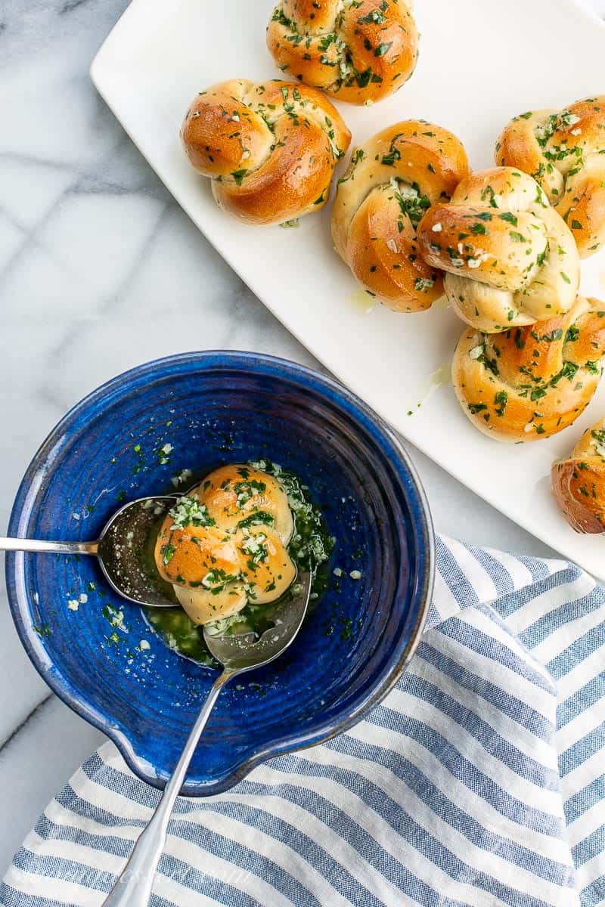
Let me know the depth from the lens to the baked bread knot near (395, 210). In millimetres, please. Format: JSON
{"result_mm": 482}
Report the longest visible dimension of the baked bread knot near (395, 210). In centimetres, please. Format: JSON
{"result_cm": 7.0}
